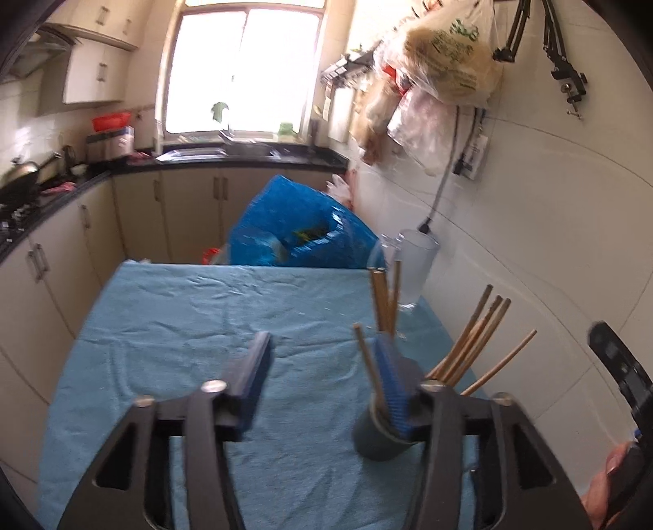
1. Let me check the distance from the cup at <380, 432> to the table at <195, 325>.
0.322 meters
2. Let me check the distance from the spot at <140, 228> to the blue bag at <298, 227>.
1.169 meters
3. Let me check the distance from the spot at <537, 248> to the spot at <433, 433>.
0.482 meters
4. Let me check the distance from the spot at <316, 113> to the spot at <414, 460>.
1.878 meters
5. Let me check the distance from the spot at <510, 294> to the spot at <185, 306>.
0.632 meters
